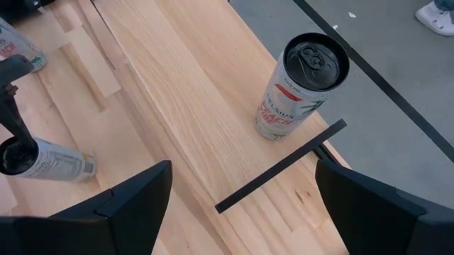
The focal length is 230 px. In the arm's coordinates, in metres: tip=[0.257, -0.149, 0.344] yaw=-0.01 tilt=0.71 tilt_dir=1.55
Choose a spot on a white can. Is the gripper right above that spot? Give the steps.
White can: at (301, 85)
Spot straight below the gripper: (232, 195)
Gap right in the image ≈ 0.050 m
Gap up in the image ≈ 0.074 m
Image right, in the arm's axes = (cos(yaw), sin(yaw)) = (cos(-0.01), sin(-0.01)) = (1.000, -0.010)
Image up, in the arm's axes = (-sin(yaw), cos(yaw)) = (0.010, 1.000)
Move = gap right * image right + gap up * image up = 0.050 * (1.000, -0.010) + 0.074 * (0.010, 1.000) = (0.051, 0.073) m
Target = tip + move = (0.257, -0.149) + (0.051, 0.073) = (0.308, -0.076) m
Length of the move = sqrt(0.051^2 + 0.073^2) = 0.089 m
Lined up (within 0.02 m)? 0.089 >= 0.02, so no
